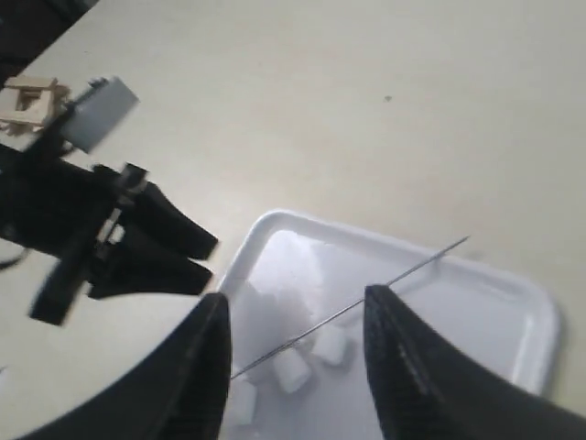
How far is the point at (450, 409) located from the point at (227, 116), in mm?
about 505 mm
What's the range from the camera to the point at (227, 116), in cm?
about 54.3 cm
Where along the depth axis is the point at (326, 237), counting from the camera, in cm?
about 41.0 cm
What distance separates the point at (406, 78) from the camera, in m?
about 0.476 m
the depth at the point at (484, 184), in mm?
about 388 mm
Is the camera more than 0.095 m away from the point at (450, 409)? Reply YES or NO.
NO
